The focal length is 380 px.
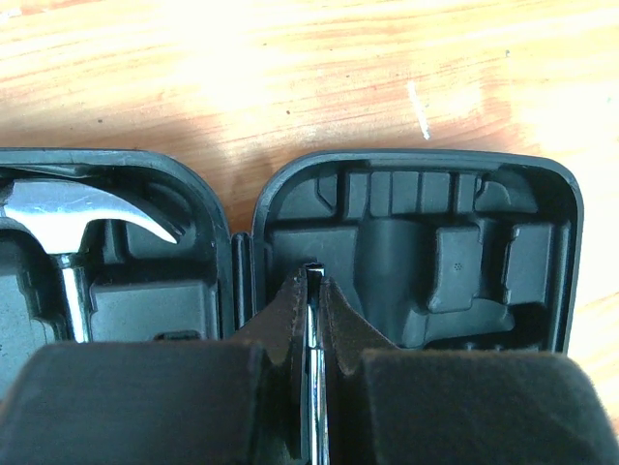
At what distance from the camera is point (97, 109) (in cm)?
12.6

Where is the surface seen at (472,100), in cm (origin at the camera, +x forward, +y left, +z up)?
(15.5, -6.5, 5.6)

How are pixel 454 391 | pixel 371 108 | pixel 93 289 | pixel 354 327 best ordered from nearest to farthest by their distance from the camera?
pixel 454 391 < pixel 354 327 < pixel 93 289 < pixel 371 108

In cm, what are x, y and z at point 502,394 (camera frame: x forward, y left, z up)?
(3.1, -1.6, -1.3)

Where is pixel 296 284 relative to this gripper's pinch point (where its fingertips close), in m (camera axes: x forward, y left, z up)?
(-0.021, 0.006, 0.002)

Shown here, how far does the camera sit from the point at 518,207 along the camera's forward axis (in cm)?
16.1

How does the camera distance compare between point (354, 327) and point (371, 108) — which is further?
point (371, 108)

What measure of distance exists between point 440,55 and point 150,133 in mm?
114

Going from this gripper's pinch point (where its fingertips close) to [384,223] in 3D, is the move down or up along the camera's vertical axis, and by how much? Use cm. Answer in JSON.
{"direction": "up", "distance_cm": 2.3}

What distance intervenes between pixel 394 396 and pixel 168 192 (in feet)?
0.381

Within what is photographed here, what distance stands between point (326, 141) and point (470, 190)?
62 millimetres

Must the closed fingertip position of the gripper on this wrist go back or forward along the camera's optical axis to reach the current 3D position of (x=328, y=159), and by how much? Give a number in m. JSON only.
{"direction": "back", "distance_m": 0.021}

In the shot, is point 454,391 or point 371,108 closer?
point 454,391

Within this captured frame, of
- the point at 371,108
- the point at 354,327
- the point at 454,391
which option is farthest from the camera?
the point at 371,108

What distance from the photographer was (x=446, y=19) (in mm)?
145

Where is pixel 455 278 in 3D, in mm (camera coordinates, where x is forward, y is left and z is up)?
(150, -55, -17)

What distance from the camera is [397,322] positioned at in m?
0.153

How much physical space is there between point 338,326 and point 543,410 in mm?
63

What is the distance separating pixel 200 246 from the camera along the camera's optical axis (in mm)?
133

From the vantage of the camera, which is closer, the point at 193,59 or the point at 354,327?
the point at 354,327

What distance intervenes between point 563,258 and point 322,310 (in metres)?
0.111

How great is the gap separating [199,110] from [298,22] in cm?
4.7

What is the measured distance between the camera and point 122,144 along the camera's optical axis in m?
0.130

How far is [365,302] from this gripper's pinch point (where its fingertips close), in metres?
0.022

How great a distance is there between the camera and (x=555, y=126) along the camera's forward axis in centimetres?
16.8

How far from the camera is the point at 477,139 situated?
0.526 feet

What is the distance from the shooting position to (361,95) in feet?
0.474
